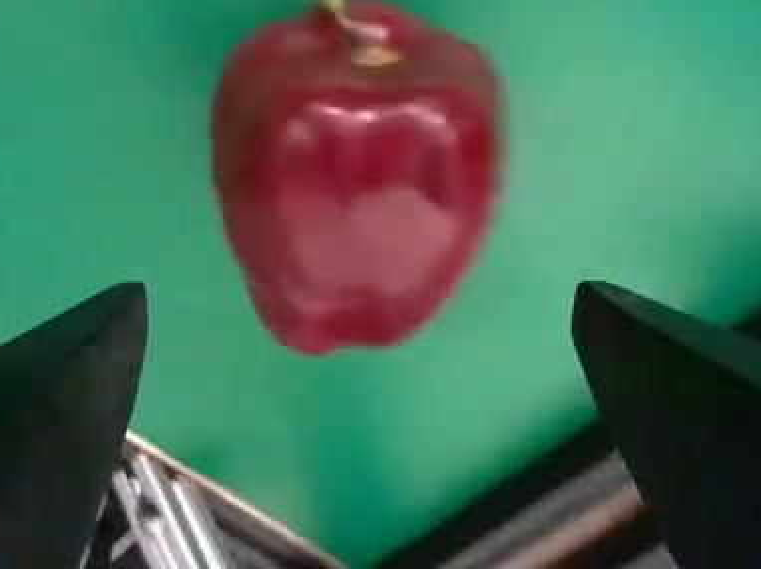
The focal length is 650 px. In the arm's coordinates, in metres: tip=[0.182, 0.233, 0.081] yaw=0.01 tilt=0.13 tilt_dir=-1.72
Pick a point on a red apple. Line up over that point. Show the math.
Red apple: pixel (359, 170)
Spot straight below the gripper: (367, 223)
Offset right in the image ≈ -0.003 m
Offset up in the image ≈ 0.013 m
Image right, in the arm's axes = (cos(yaw), sin(yaw)) = (cos(0.01), sin(0.01)) = (1.000, 0.010)
Image up, in the arm's axes = (-sin(yaw), cos(yaw)) = (-0.010, 1.000)
Move = offset right × image right + offset up × image up = -0.003 × (1.000, 0.010) + 0.013 × (-0.010, 1.000) = (-0.003, 0.013) m
New position = tip + move = (0.182, 0.233) + (-0.003, 0.013) = (0.179, 0.246) m
Length of the move = √((-0.003)² + 0.013²) = 0.013 m
Lined up to begin with (within 0.02 m)? 0.013 < 0.02, so yes
